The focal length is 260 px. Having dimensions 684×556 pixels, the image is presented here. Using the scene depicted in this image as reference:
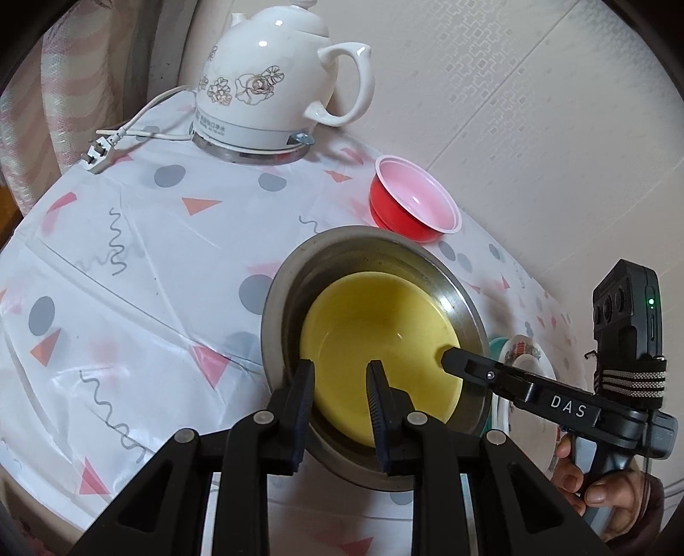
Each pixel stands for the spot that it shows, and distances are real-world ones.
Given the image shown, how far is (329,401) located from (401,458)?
7.3 centimetres

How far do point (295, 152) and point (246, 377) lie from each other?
24.4 centimetres

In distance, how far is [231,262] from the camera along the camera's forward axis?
0.602 ft

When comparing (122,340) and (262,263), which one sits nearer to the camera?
(122,340)

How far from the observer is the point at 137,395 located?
116 millimetres

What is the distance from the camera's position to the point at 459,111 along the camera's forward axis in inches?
10.98

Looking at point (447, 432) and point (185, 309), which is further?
point (185, 309)

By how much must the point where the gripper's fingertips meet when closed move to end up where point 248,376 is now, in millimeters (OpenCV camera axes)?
(-58, 14, 24)

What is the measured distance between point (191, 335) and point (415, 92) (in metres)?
0.392

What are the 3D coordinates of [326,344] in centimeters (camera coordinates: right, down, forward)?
(-0.8, 2.9, 16.7)

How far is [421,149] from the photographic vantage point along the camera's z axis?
0.349 meters

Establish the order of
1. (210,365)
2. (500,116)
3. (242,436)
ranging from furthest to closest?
(500,116) → (210,365) → (242,436)

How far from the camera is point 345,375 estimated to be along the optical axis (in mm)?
165

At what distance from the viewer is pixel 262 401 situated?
151 mm

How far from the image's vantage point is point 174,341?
0.142 m

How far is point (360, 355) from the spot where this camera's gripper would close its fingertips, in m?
0.053

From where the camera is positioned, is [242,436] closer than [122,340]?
Yes

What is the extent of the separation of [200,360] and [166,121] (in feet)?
0.971

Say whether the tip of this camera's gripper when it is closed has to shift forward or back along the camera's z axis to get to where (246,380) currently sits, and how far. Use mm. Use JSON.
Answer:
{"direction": "forward", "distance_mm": 22}

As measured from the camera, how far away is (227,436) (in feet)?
0.226

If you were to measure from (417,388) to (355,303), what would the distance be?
7.8cm

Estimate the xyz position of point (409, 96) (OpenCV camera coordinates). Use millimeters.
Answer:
(99, -285, 281)

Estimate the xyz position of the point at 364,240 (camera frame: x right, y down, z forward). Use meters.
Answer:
(0.018, -0.041, 0.183)

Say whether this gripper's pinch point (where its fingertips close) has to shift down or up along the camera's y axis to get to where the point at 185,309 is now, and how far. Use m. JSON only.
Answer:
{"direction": "up", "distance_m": 0.027}

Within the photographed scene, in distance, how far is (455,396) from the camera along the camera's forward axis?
16.4 centimetres

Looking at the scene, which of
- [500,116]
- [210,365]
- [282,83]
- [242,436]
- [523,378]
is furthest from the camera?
[500,116]

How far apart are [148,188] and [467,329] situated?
30.3cm
